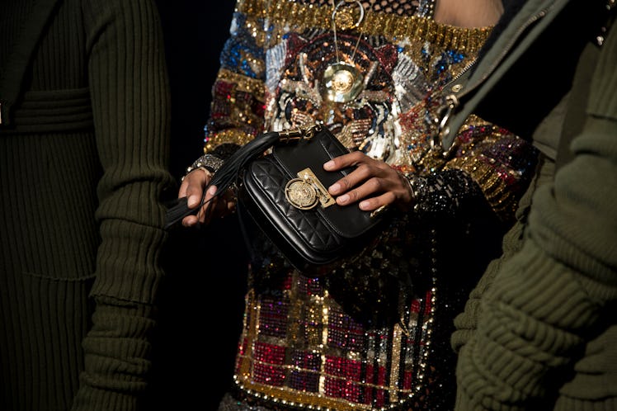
Estimate the distance between the camera and the beaded cuff @ (x=205, y=163). Report lengths in cm.
Around 133.1 cm.
Estimate the distance between the camera and the black quilted handbag @ (x=298, y=196). Report lengths in cm.
Around 115.0 cm.
Estimate the distance between the camera and the handbag leather strap @ (x=236, y=167). Report lengths in cm.
Around 117.7 cm.
Estimate the distance between the camera and the silver zipper pull @ (x=444, y=120). Report lengths in cm.
Around 94.8 cm.
Estimate the distance between the camera and the round gold bead pendant @ (x=341, y=82). Report lengths in cm.
Around 138.0 cm.
Estimate the distance between the camera and the spot at pixel (x=62, y=100). Report lengths in cm.
Around 117.3 cm.
